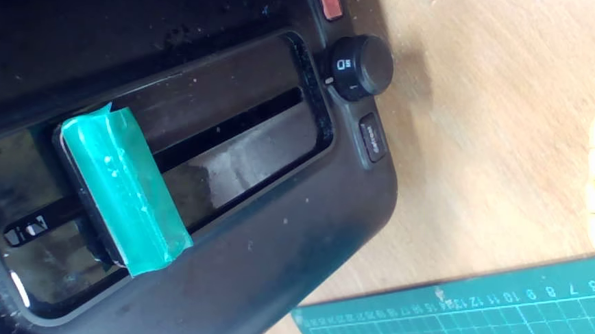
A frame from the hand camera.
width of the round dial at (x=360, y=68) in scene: 3.7 cm
